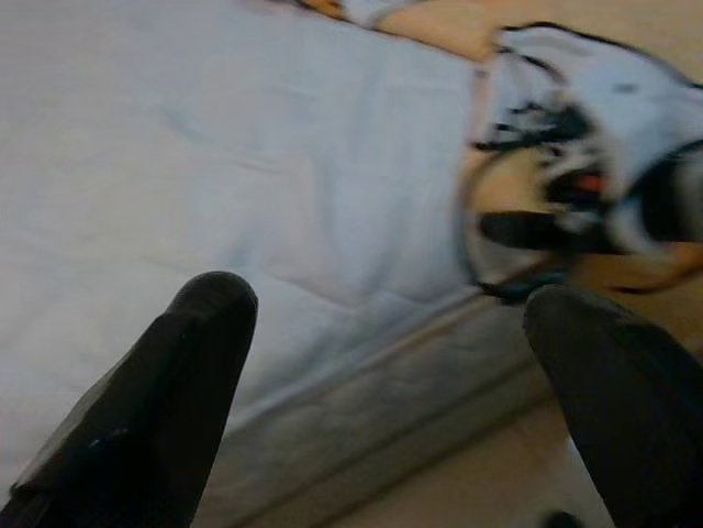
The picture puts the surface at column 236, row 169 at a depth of 0.390 m.
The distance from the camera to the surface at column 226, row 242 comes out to 0.355 m.
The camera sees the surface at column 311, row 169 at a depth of 0.380 m.
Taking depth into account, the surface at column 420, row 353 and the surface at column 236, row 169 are 0.231 m apart.
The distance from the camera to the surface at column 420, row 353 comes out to 0.408 m.
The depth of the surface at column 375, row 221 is 0.356 m.
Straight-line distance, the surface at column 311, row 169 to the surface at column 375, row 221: 0.074 m.
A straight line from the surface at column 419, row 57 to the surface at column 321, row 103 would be 0.108 m long.
